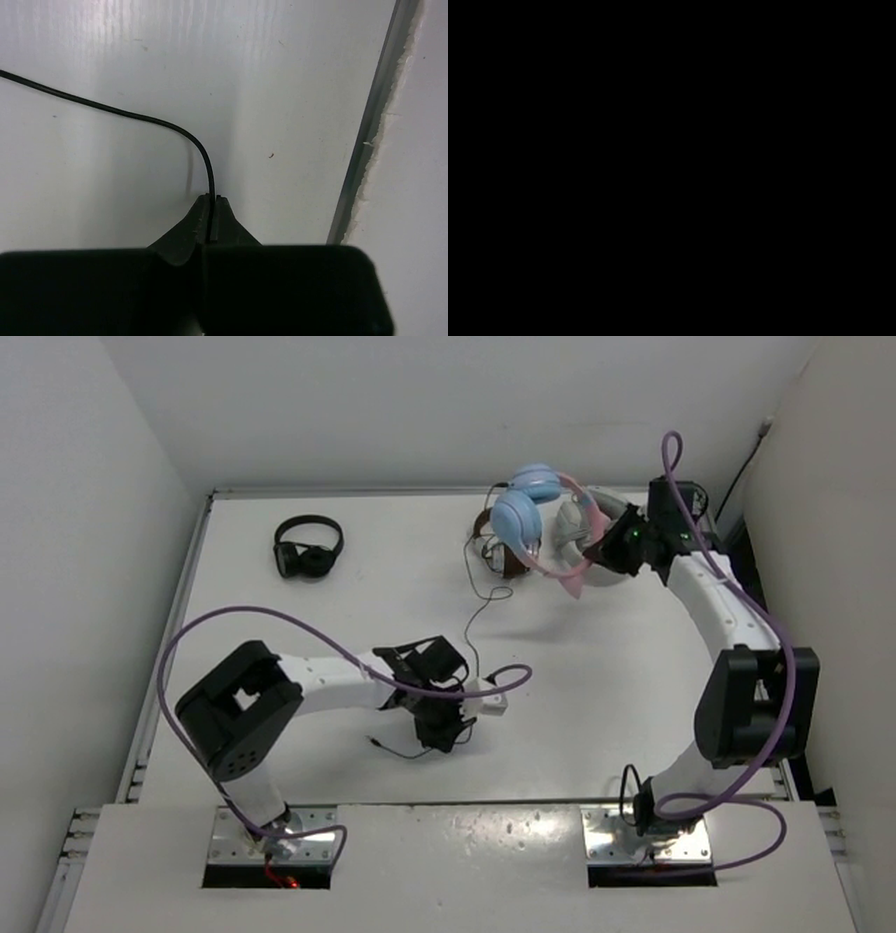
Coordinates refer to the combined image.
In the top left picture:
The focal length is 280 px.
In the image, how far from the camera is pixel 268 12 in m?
0.127

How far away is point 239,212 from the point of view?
0.161 meters

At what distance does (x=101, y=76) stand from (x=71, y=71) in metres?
0.012

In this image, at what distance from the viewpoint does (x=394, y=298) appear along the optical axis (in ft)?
0.740

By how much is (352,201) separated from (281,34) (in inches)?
4.49

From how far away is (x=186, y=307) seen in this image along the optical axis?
0.200 ft

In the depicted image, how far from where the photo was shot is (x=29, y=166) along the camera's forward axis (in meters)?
0.121

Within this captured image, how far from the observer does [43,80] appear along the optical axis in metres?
0.112

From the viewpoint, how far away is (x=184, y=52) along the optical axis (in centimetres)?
12.3

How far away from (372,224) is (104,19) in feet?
0.645

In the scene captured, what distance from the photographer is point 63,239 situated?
13.7 centimetres

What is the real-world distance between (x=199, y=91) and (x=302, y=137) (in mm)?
64

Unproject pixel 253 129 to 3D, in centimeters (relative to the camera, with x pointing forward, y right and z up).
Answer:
(14.5, 1.4, 2.1)

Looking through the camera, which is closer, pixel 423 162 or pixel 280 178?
pixel 280 178

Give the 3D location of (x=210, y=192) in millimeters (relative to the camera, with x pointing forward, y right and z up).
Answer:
(147, -9, -13)

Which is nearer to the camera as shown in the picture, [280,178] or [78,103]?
[78,103]

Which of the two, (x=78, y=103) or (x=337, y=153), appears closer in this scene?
(x=78, y=103)
